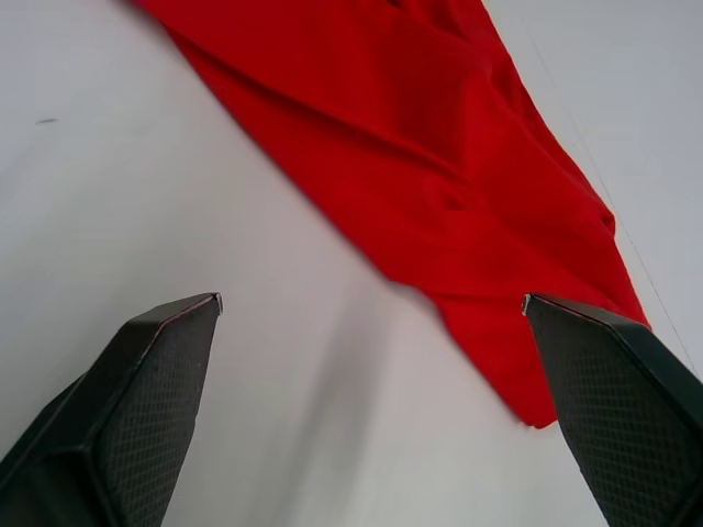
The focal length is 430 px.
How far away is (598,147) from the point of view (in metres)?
0.268

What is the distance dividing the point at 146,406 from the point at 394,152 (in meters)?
0.142

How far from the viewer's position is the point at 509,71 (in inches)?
9.34

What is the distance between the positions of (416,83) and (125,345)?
170 mm

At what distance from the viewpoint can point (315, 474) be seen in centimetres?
12.9

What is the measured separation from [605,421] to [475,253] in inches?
4.30

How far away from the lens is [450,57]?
19.5cm

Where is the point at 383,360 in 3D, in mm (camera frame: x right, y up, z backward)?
(12, -34, -154)

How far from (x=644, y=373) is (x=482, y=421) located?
4.07 inches

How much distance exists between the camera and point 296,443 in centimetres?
13.1

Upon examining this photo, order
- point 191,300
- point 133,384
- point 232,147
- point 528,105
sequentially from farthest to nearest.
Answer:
point 528,105, point 232,147, point 191,300, point 133,384

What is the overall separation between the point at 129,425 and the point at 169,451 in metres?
0.015

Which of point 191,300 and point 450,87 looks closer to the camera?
point 191,300

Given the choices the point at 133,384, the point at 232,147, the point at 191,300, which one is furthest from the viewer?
the point at 232,147

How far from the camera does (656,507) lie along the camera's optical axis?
0.197 ft

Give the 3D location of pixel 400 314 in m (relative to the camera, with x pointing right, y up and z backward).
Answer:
(0.019, -0.019, -0.165)

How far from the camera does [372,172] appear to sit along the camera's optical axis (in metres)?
0.176

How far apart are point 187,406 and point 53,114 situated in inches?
4.85

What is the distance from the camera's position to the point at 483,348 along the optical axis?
0.170 metres

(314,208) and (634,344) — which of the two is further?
(314,208)

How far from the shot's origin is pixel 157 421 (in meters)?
0.068

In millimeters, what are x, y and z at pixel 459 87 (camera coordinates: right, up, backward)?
(47, 77, -187)

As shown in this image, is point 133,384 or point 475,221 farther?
point 475,221
